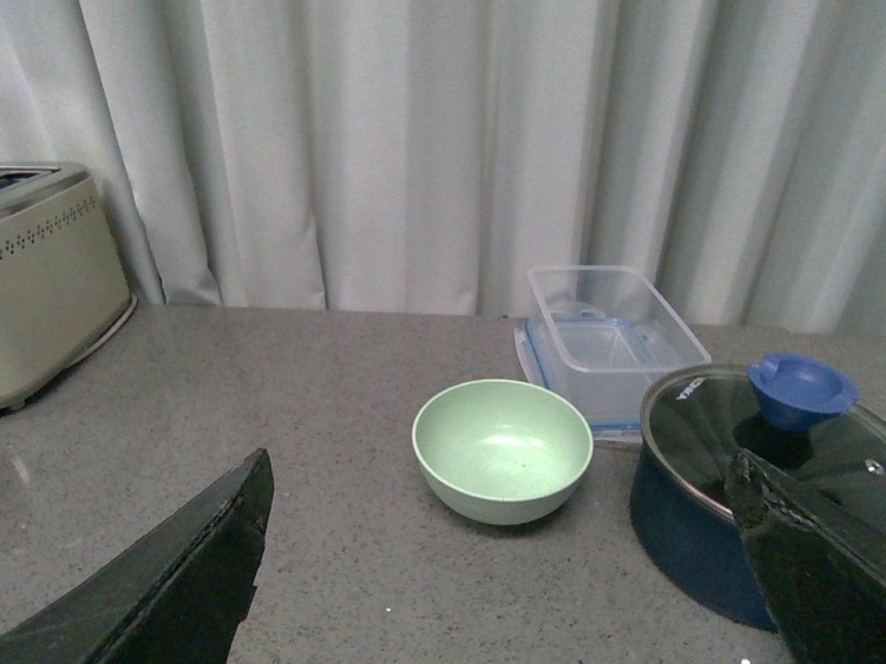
Which way should I jog the tool to line it up with the pot near (685,533), left or right? Reply in plain English.
Right, no doubt.
The pot near (685,533) relative to the end effector axis, up/down, as seen from the wrist camera? Reply in plain English.
Offset is 20.7 centimetres down.
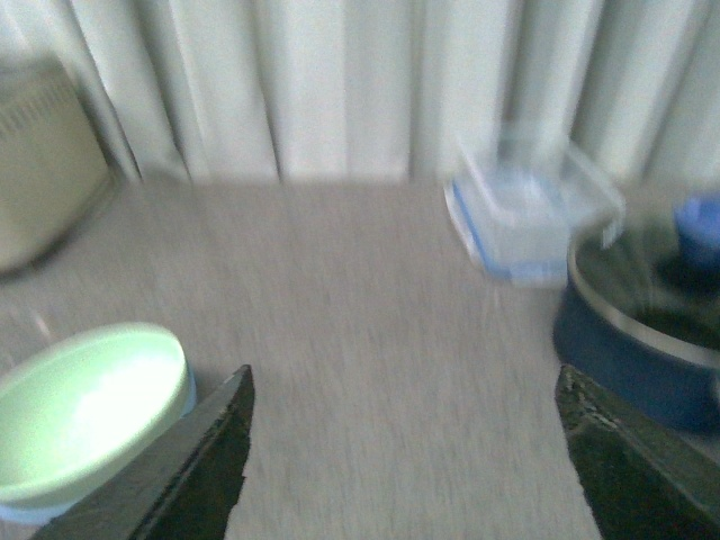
Which way should I jog the tool to line it up with the green bowl near (90,404), left or right? Reply in plain English.
Left, no doubt.
The green bowl near (90,404) relative to the end effector axis, up/down, as seen from the wrist camera? Reply in plain English.
Offset is 18.1 centimetres down.
